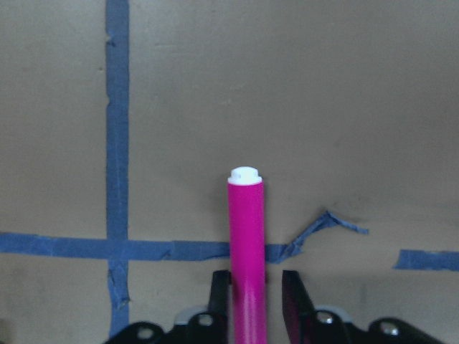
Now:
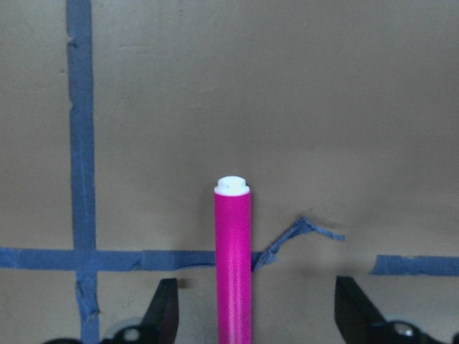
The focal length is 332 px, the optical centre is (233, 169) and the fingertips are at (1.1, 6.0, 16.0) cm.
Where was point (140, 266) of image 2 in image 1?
[170, 256]
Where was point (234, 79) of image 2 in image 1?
[262, 77]
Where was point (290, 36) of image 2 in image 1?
[317, 35]
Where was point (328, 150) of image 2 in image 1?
[352, 146]
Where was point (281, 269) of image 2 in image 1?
[305, 261]
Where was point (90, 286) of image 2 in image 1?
[121, 274]
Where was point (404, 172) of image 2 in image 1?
[427, 168]
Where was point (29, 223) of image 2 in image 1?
[65, 213]
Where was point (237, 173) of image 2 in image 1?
[262, 166]
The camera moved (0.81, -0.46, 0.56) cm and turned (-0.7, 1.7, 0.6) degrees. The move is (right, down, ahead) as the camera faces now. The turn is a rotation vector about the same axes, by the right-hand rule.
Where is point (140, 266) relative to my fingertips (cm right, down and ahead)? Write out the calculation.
In image 1: (170, 256)
Lens distortion: small
Without the rotation = (170, 256) rotated by (0.7, -1.7, -0.6) degrees = (161, 253)
Shift in x = 161 - 140 = 21 px
Pixels from centre = 161 - 233 = -72 px
Depth = (focal length * move right - pixels from centre * move ahead) / shift = (332 * 0.81 - (-72) * 0.56) / 21 = (268.92 - (-40.32)) / 21 = 309.24 / 21 = 14.7 cm
Right of the camera = (x - centre x) * depth / focal length = (140 - 233) * 14.7 / 332 = -4.1 cm
Down from the camera = (y - centre y) * depth / focal length = (266 - 169) * 14.7 / 332 = 4.3 cm
Offset = (right, down, depth) - fingertips = (-4.1, 4.3, 14.7) - (1.1, 6.0, 16.0) = (-5.2, -1.7, -1.3) cm
Between the fingers? no
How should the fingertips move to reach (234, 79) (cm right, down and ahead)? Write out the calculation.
In image 1: (262, 77)
Lens distortion: small
Without the rotation = (262, 77) rotated by (0.7, -1.7, -0.6) degrees = (251, 73)
Shift in x = 251 - 234 = 17 px
Pixels from centre = 251 - 233 = 18 px
Depth = (focal length * move right - pixels from centre * move ahead) / shift = (332 * 0.81 - 18 * 0.56) / 17 = (268.92 - 10.08) / 17 = 258.84 / 17 = 15.2 cm
Right of the camera = (x - centre x) * depth / focal length = (234 - 233) * 15.2 / 332 = 0.0 cm
Down from the camera = (y - centre y) * depth / focal length = (79 - 169) * 15.2 / 332 = -4.1 cm
Offset = (right, down, depth) - fingertips = (0.0, -4.1, 15.2) - (1.1, 6.0, 16.0) = (-1.1, -10.1, -0.8) cm
Between the fingers? no
